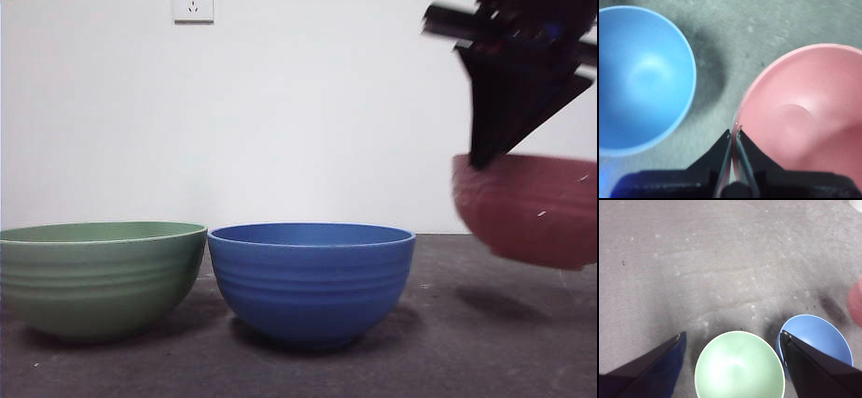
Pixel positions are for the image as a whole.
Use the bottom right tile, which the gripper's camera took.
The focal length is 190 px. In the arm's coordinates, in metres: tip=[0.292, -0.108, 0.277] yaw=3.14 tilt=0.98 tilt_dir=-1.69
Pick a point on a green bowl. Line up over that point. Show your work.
Green bowl: at (740, 366)
Spot straight below the gripper: (710, 393)
Offset right in the picture ~ 0.059 m
Offset up in the picture ~ 0.056 m
Picture right, in the arm's axes = (cos(yaw), sin(yaw)) = (cos(3.14), sin(3.14)) = (-1.000, 0.002)
Picture up, in the arm's axes = (-sin(yaw), cos(yaw)) = (-0.002, -1.000)
Move = offset right * picture right + offset up * picture up = 0.059 * (-1.000, 0.002) + 0.056 * (-0.002, -1.000) = (-0.059, -0.056) m
Target = tip + move = (0.292, -0.108) + (-0.059, -0.056) = (0.233, -0.164) m
Length of the move = sqrt((-0.059)**2 + (-0.056)**2) = 0.081 m
Already lined up (within 0.02 m)? 0.081 >= 0.02, so no
